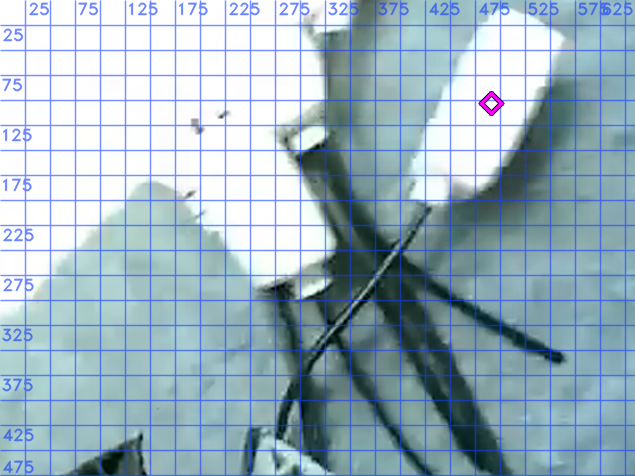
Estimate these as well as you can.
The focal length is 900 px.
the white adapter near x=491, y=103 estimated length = 2.2 inches.
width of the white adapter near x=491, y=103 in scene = 1.0 inches.
